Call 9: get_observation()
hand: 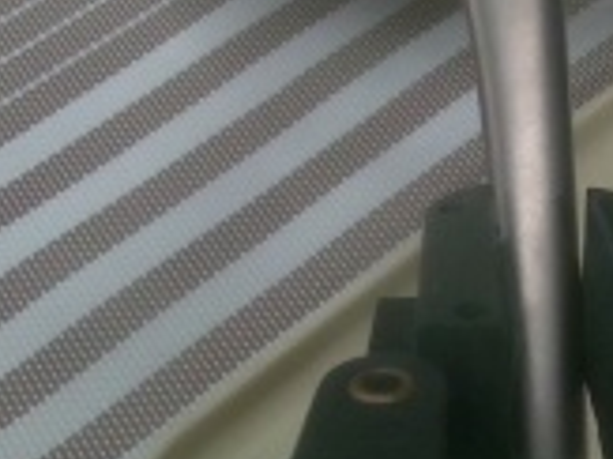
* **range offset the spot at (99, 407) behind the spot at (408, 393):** 5.2 inches
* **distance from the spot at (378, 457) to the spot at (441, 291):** 0.9 inches
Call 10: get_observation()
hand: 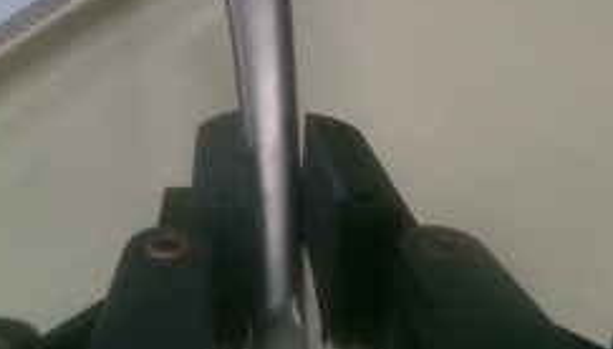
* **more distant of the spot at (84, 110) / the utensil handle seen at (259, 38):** the spot at (84, 110)
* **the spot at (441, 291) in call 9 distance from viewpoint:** 3.2 inches
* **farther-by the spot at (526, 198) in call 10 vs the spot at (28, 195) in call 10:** 1.1 inches
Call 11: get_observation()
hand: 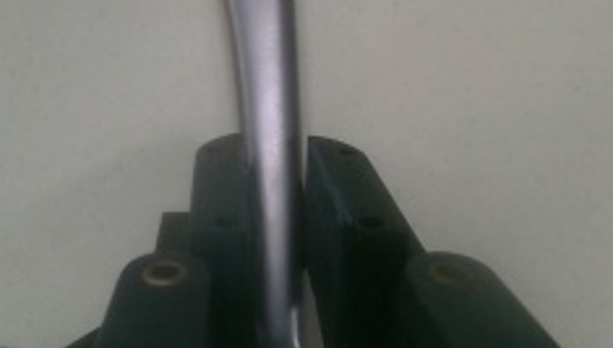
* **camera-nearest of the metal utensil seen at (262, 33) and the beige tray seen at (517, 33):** the metal utensil
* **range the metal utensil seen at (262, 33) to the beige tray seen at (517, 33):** 2.7 inches
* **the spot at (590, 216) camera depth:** 5.3 inches
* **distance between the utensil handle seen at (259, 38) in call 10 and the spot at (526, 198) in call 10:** 4.4 inches
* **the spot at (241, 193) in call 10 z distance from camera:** 3.1 inches
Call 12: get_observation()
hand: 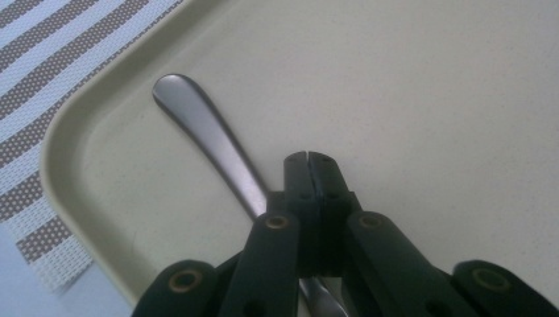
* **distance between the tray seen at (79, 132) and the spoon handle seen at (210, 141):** 2.2 inches
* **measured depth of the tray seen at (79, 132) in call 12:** 4.8 inches
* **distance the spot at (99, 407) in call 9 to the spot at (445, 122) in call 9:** 4.3 inches
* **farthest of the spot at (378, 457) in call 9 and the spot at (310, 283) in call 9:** the spot at (310, 283) in call 9
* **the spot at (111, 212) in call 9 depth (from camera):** 8.7 inches
